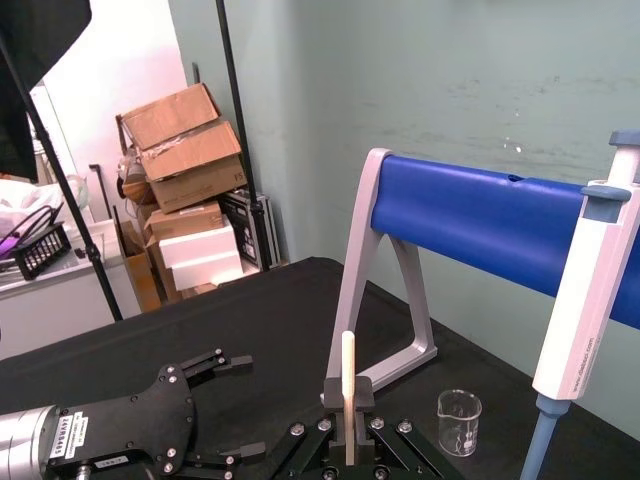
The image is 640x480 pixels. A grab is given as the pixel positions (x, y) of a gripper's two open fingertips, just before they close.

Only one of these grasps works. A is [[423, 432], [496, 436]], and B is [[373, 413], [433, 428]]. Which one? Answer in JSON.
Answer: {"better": "A", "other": "finger_hits_object"}

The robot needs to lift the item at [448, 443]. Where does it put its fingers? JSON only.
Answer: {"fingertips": [[425, 420], [490, 433]]}

